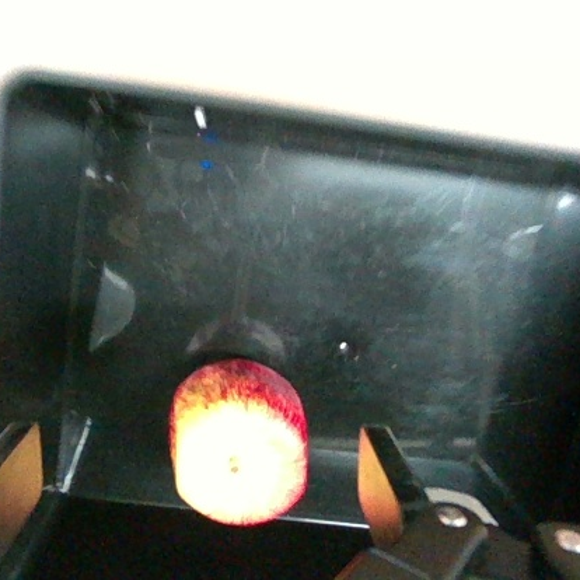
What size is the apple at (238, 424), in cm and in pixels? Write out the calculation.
True span ≈ 7.9 cm
Edge pixels: (238, 359), (238, 526)
Span in pixels = 526 − 359 = 167 px
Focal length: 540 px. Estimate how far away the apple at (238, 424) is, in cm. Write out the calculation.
Distance = focal length × true span ÷ span in pixels = 540 × 7.9 ÷ 167 = 25.5 cm
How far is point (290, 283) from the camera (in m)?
0.29
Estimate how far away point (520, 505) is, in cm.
32.5
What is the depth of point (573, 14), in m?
0.27
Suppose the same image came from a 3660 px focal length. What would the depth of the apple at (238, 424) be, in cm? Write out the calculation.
Distance = focal length × true span ÷ span in pixels = 3660 × 7.9 ÷ 167 = 173.1 cm
